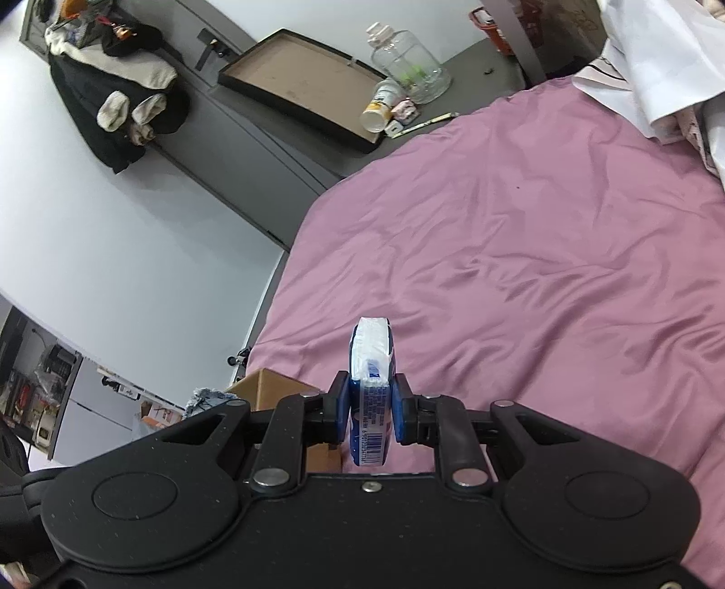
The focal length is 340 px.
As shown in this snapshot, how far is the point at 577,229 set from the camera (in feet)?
0.80

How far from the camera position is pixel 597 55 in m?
0.48

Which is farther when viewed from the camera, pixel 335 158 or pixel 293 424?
pixel 335 158

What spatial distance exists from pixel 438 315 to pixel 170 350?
1300 millimetres

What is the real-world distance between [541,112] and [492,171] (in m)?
0.11

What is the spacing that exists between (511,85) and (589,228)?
41.3 cm

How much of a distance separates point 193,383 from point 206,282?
45.0 centimetres

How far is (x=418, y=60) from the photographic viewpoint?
2.016ft

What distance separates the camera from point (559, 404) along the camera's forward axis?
187 millimetres

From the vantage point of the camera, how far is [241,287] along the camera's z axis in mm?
1517

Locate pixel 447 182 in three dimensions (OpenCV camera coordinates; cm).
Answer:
(9.5, -14.5, 39.8)

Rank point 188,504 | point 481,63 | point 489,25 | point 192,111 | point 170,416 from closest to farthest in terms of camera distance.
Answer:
point 188,504 < point 489,25 < point 481,63 < point 192,111 < point 170,416

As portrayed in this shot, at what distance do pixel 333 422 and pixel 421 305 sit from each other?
24.4 cm

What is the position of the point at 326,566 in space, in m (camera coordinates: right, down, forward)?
(-0.006, 0.038, 0.036)

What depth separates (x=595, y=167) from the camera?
0.815 ft

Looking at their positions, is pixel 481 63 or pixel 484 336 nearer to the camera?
pixel 484 336

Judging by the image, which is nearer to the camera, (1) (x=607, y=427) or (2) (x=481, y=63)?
(1) (x=607, y=427)

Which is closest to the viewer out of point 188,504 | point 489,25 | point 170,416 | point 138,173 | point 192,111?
point 188,504

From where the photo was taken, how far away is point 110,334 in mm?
1039

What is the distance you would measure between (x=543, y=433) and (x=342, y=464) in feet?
0.84

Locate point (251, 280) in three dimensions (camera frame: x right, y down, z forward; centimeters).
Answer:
(-57.8, -9.1, 156.5)

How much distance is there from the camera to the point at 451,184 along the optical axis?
393mm

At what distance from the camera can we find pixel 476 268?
0.988 ft
